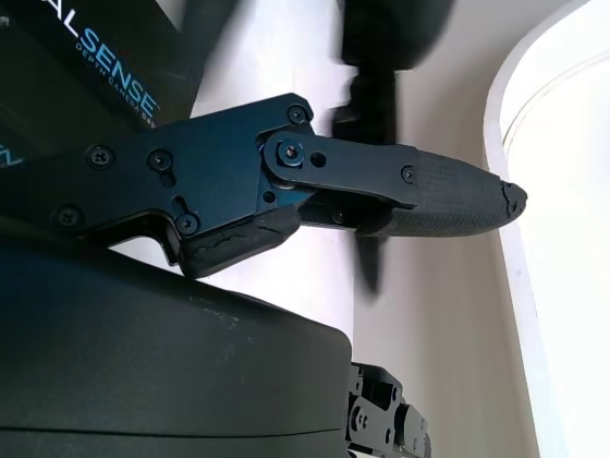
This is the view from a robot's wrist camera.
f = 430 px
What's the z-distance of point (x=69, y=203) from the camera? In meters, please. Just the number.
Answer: 0.073
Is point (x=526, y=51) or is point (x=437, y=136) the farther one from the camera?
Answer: point (x=437, y=136)
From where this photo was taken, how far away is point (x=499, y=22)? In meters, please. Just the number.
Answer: 0.822
